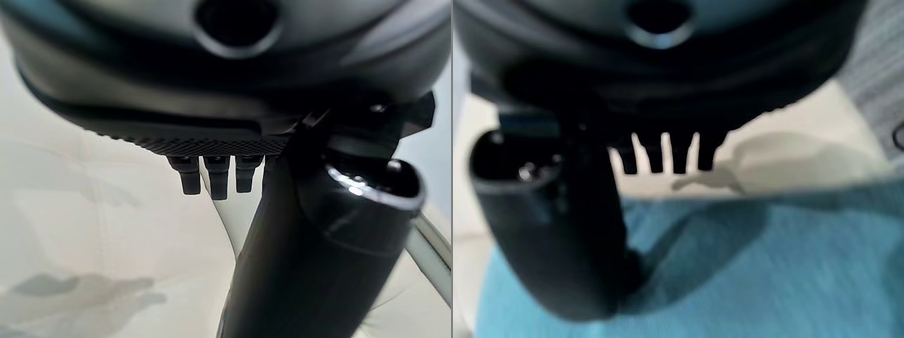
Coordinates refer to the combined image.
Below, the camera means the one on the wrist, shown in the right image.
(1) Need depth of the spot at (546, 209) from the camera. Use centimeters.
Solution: Close to 6.1 cm.
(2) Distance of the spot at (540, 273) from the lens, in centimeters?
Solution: The spot at (540, 273) sits about 7.4 cm away.
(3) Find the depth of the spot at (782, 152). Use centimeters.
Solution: Depth: 20.0 cm.
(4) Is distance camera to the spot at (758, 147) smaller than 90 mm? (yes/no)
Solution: no
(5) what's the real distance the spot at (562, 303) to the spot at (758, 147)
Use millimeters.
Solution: Around 194 mm.
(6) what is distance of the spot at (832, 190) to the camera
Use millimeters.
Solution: I'd estimate 129 mm.
